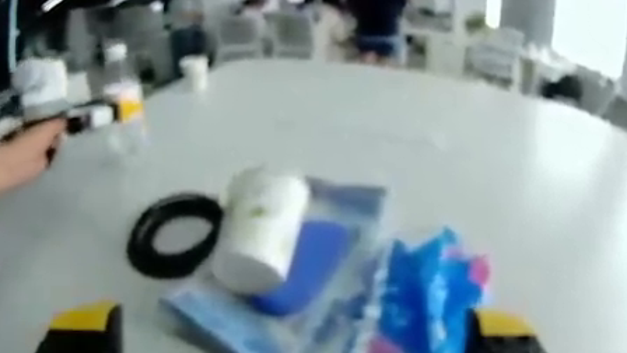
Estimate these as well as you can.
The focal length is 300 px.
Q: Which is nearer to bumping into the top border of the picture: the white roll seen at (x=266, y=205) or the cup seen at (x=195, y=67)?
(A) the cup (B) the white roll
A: (A)
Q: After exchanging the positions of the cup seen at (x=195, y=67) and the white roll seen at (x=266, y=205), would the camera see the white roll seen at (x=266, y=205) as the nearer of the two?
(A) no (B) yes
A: (A)
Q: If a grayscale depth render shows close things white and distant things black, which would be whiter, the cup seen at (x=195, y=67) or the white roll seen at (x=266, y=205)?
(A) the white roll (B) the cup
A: (A)
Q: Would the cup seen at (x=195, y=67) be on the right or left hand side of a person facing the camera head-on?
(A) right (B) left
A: (A)
